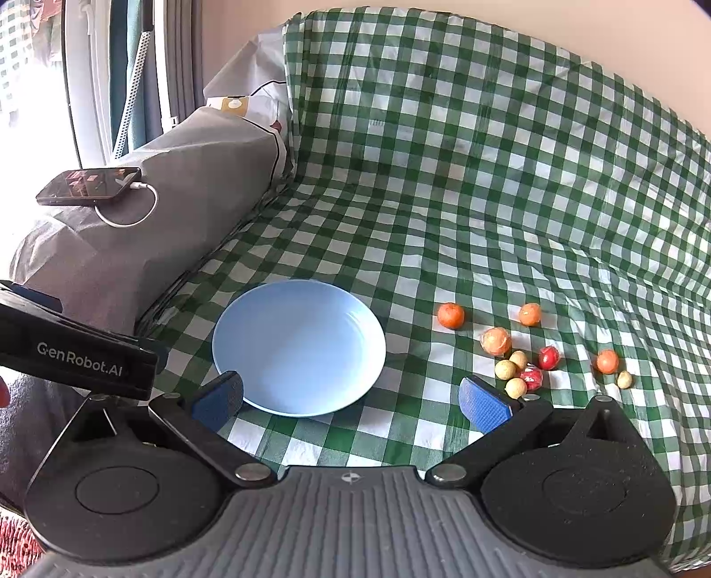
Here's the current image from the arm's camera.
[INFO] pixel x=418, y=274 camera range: 51.3 cm
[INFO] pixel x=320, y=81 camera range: 61.0 cm
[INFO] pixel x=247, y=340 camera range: 37.9 cm
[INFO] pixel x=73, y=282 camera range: 25.5 cm
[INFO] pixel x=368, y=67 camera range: 57.4 cm
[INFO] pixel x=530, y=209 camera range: 62.9 cm
